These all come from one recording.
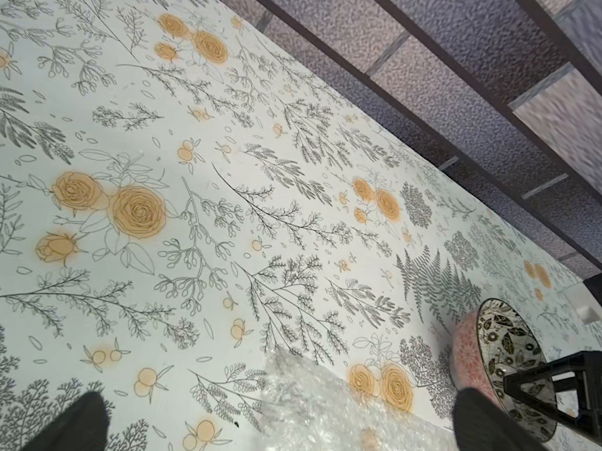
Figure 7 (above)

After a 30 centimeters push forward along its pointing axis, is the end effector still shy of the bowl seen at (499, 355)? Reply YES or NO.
NO
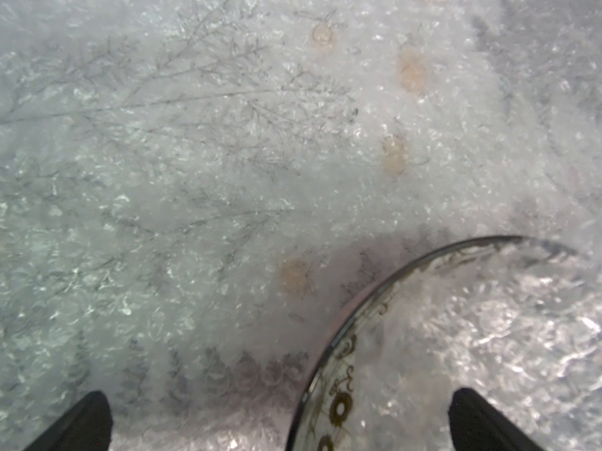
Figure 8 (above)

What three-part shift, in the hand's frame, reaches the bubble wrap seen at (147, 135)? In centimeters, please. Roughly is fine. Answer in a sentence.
The fingertips need to go 5 centimeters to the left, 5 centimeters up and 7 centimeters forward.
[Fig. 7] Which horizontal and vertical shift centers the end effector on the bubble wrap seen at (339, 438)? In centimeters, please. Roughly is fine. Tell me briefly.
5 centimeters to the right and 18 centimeters down, roughly.
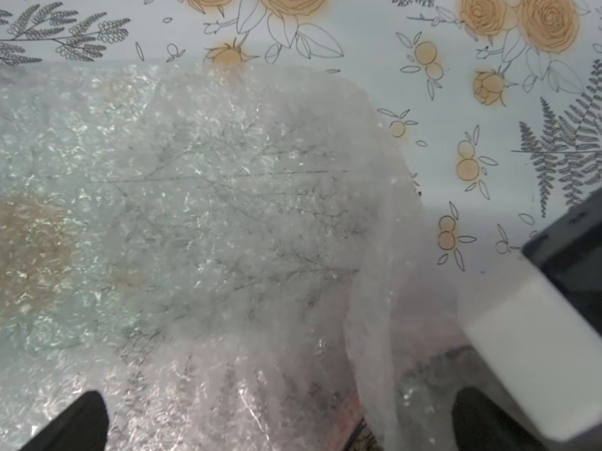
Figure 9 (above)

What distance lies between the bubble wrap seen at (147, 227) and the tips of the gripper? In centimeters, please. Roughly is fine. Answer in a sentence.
Distance is 9 centimeters.
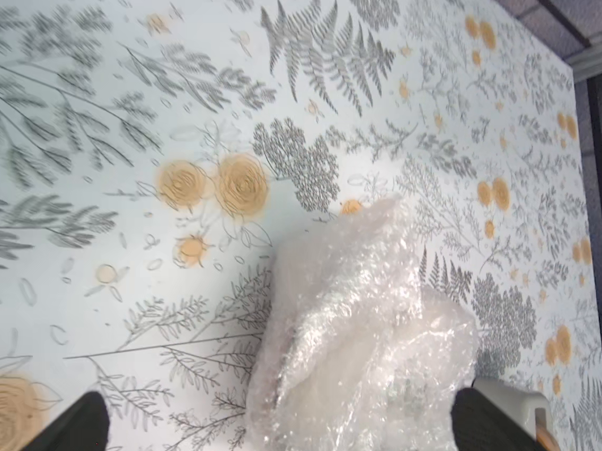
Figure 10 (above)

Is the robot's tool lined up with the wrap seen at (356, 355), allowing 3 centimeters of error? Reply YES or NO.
NO
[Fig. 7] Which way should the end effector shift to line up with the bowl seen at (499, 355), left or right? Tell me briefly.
The bowl seen at (499, 355)? right.
